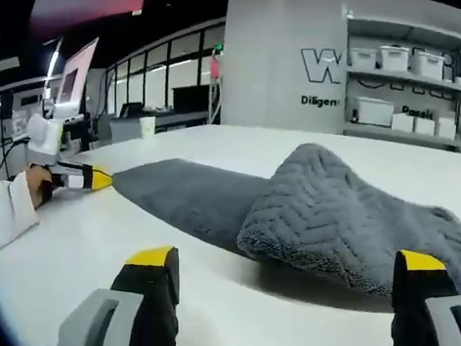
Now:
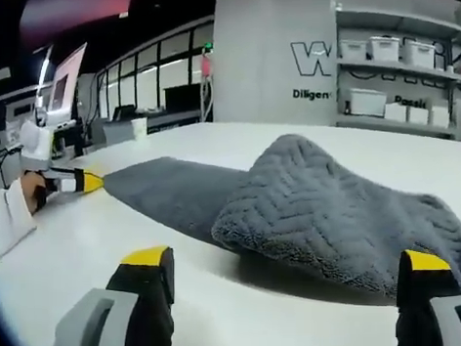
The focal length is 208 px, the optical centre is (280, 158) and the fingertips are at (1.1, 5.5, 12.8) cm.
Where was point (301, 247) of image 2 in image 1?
[329, 258]
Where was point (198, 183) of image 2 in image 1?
[214, 188]
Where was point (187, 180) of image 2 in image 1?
[203, 184]
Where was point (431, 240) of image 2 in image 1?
[443, 252]
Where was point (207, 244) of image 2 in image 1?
[227, 252]
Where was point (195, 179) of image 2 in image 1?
[212, 183]
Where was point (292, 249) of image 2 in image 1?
[321, 260]
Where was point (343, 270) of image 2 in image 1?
[367, 280]
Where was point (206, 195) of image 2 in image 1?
[224, 201]
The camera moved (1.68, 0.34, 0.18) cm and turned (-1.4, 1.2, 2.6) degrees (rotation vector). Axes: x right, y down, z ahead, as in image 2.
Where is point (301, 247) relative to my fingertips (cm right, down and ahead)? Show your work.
Same point in image 1: (329, 258)
Lens distortion: too large to triangulate
Depth ~ 13.5 cm
Right of the camera ~ 1.5 cm
Down from the camera ~ 6.2 cm
Offset = (right, down, depth) - fingertips = (1.5, 6.2, 13.5) - (1.1, 5.5, 12.8) = (0.4, 0.7, 0.7) cm
Between the fingers? maybe
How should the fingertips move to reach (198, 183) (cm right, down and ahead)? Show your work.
Same point in image 1: (214, 188)
Lens distortion: too large to triangulate
Depth ~ 30.0 cm
Right of the camera ~ -12.6 cm
Down from the camera ~ 3.8 cm
Offset = (right, down, depth) - fingertips = (-12.6, 3.8, 30.0) - (1.1, 5.5, 12.8) = (-13.7, -1.7, 17.2) cm
Between the fingers? no
